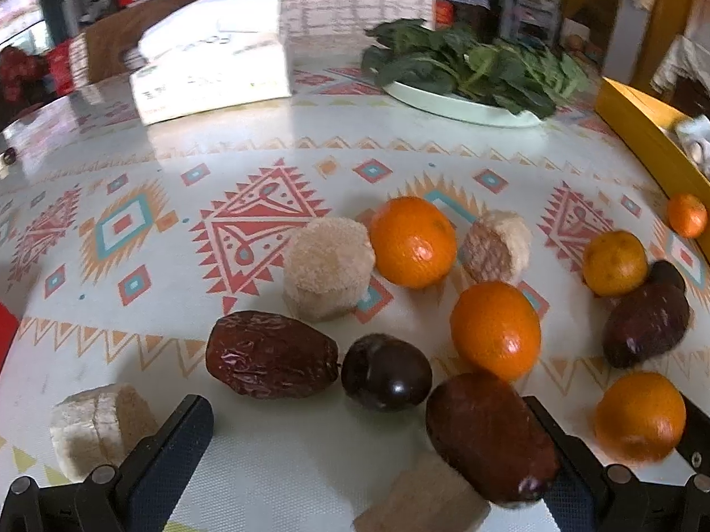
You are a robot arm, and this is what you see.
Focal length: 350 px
- Measuring each object's horizontal distance from the right edge of the image, which is farther, the wrinkled date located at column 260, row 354 or the orange located at column 494, row 320?
= the wrinkled date
- Knock the wrinkled date into the orange located at column 494, row 320: which way does the orange located at column 494, row 320 go on camera, right or left?
= right
